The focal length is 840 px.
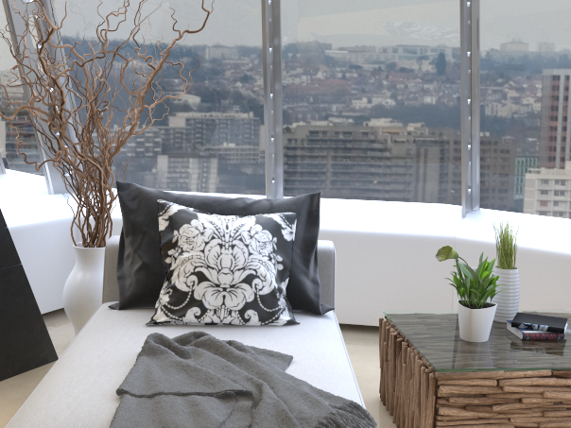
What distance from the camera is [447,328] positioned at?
3.78 m

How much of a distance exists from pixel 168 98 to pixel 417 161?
5.52ft

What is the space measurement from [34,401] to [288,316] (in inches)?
48.5

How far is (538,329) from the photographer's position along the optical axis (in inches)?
144

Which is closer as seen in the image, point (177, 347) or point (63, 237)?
point (177, 347)

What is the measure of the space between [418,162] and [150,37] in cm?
191

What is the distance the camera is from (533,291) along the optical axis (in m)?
4.71

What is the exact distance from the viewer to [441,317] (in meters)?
3.96

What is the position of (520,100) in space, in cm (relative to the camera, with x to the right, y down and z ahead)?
(140, -68, 498)

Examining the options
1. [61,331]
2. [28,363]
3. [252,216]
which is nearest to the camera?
[252,216]

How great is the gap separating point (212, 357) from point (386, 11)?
9.29 ft

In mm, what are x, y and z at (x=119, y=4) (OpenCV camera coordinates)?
(-1062, -1342, 5292)

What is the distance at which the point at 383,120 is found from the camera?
17.5ft

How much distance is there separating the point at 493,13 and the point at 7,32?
297 cm

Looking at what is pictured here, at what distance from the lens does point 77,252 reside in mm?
4666

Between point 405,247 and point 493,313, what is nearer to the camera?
point 493,313

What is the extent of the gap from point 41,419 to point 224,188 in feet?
10.7

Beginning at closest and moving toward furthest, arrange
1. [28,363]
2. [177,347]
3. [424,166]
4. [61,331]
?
[177,347]
[28,363]
[61,331]
[424,166]

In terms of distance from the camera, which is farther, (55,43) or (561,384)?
(55,43)

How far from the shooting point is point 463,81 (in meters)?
4.86

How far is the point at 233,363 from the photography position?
300 centimetres

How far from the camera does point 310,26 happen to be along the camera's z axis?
516 centimetres

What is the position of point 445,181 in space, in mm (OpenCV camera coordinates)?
(1042, -210, 5452)
